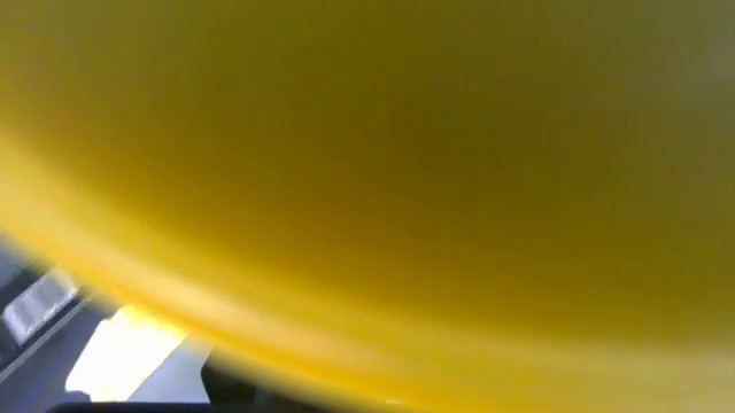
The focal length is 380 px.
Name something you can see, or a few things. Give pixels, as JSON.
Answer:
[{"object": "lid", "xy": [368, 172]}]

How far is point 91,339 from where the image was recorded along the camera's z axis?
0.186m

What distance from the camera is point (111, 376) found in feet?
0.718

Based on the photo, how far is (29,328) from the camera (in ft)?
0.548

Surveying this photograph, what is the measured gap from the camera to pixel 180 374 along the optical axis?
0.251 m

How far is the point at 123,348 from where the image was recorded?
0.693 feet

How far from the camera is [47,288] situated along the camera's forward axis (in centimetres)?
17.4

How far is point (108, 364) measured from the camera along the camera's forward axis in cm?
21.0

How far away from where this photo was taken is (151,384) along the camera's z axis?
24.9 centimetres
